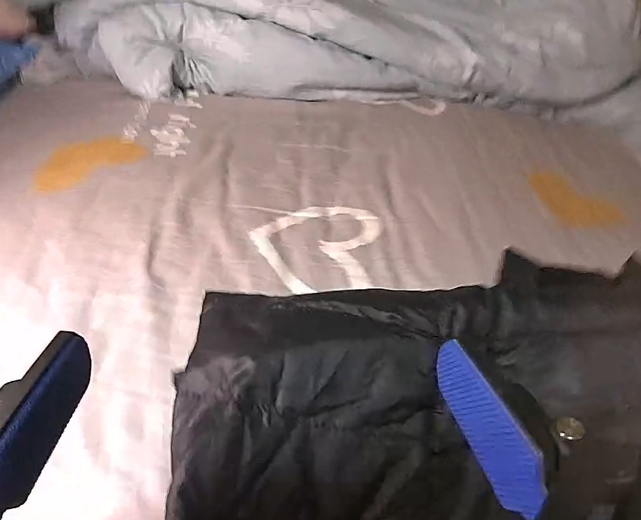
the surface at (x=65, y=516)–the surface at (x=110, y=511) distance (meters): 0.027
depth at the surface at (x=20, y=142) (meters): 0.444
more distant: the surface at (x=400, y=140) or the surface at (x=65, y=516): surface at (x=400, y=140)
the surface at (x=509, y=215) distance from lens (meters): 0.423
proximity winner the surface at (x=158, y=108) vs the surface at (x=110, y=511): surface at (x=110, y=511)
